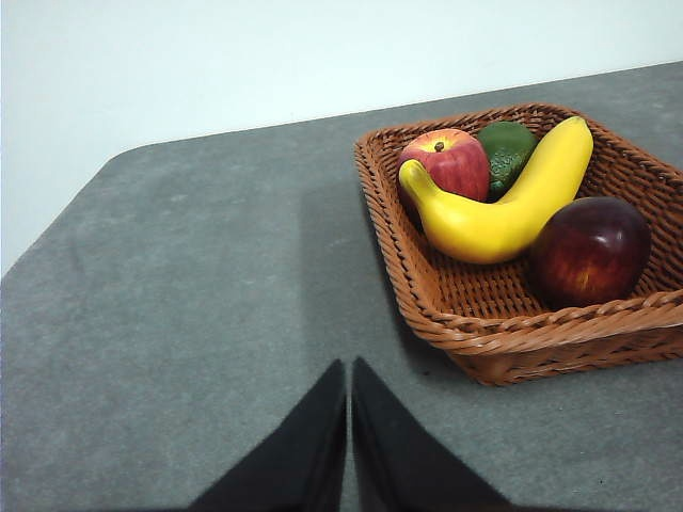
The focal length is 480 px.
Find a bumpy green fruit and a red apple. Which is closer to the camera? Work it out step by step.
Bumpy green fruit: at (507, 149), depth ≈ 38.1 cm
Red apple: at (447, 162), depth ≈ 33.8 cm
Comparison: 33.8 < 38.1
Closer: red apple
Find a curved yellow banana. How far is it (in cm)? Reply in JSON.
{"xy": [502, 208], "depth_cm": 31.0}
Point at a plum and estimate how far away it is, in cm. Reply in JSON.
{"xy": [589, 251], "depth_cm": 25.6}
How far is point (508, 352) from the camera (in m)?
0.209
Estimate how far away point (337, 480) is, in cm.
10.4
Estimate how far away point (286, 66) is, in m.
0.656
